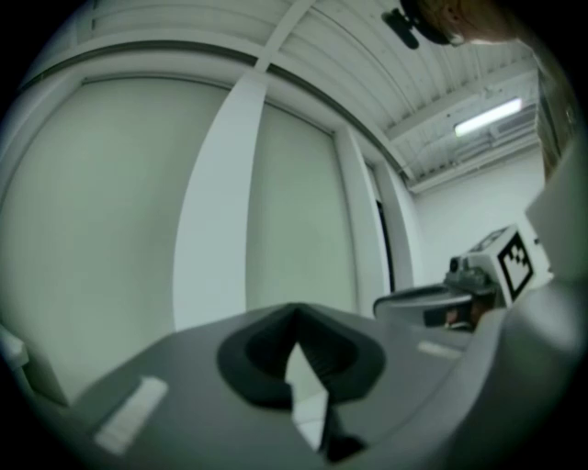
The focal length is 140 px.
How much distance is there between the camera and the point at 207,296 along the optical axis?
322mm

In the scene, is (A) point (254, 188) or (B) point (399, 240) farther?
(B) point (399, 240)

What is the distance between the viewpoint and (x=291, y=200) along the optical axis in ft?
2.49

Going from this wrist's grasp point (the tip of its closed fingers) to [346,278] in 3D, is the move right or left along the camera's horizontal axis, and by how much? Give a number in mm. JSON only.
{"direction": "right", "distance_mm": 330}

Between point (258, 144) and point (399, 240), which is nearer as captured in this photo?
point (258, 144)

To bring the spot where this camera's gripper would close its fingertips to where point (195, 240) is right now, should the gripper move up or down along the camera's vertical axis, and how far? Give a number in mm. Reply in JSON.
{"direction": "up", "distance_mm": 37}

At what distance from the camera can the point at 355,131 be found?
120.2 cm

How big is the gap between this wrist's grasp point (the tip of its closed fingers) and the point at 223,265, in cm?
33.6

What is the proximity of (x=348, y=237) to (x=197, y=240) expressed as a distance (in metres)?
0.90

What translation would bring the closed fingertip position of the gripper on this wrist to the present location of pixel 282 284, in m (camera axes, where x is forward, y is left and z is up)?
(0.507, 0.065, -0.173)

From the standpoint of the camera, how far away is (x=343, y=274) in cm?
84.3

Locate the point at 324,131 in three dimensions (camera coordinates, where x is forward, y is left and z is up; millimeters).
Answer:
(1169, -295, 1027)

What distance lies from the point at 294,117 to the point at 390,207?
1.42 meters

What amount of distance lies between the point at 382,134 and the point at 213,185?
6.112ft

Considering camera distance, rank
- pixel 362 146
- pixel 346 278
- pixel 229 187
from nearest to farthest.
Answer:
pixel 229 187
pixel 346 278
pixel 362 146

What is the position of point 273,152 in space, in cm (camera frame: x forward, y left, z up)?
(77.3, 13.2, 50.8)

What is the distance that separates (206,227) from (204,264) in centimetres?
10.8

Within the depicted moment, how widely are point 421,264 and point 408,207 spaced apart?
83.5 centimetres

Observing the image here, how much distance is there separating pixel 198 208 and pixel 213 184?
0.10 metres

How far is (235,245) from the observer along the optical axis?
0.40m

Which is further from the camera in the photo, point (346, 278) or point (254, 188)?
point (346, 278)

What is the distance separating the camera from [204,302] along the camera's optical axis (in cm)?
31.4

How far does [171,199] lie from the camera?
42.5 centimetres

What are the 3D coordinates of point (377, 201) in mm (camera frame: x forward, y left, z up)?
(1453, -957, 394)

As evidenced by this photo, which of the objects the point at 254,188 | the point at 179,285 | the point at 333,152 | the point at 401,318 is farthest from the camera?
the point at 333,152

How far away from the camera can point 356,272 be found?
0.91 metres

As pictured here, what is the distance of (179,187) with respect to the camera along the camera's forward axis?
1.475 ft
